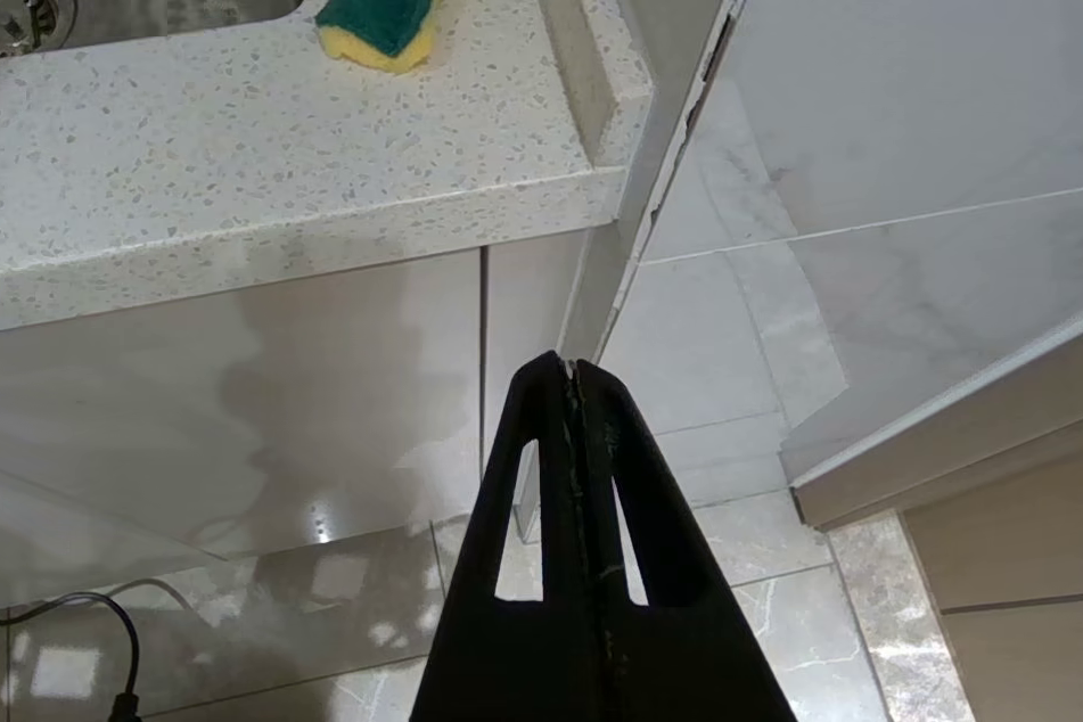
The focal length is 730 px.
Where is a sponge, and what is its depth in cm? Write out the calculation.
Pixel: (382, 47)
Edge pixels: (320, 37), (434, 37)
Apparent size = 434 - 320 = 114 px
True size ~ 4.4 cm
Depth = focal length * true size / apparent size = 730 * 4.4 / 114 = 28.2 cm
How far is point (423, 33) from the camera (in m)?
0.280
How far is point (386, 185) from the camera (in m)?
0.273
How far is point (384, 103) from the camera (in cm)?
28.4
